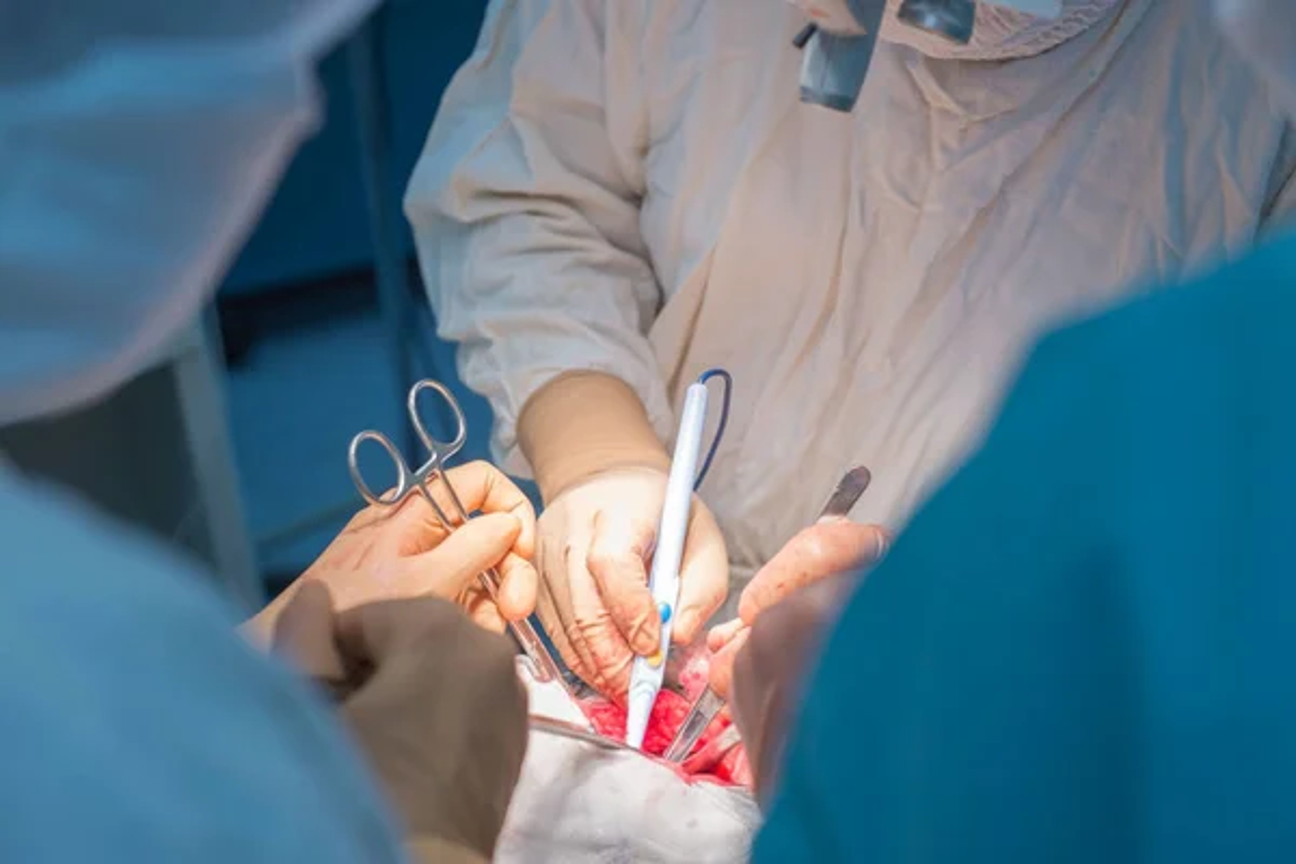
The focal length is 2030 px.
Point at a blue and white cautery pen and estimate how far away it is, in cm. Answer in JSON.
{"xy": [670, 560], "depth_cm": 93.3}
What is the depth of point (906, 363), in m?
0.966
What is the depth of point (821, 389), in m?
0.983
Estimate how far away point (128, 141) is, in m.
0.596
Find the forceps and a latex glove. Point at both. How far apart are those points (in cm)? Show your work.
Forceps: at (422, 484), depth ~ 88.8 cm
Latex glove: at (433, 554), depth ~ 86.1 cm
Gap in the image plane ~ 3.0 cm
Depth gap = 88.8 - 86.1 = 2.7 cm
Total distance = sqrt(gap in the image plane**2 + depth gap**2) = sqrt(3.0**2 + 2.7**2) = 4.0 cm
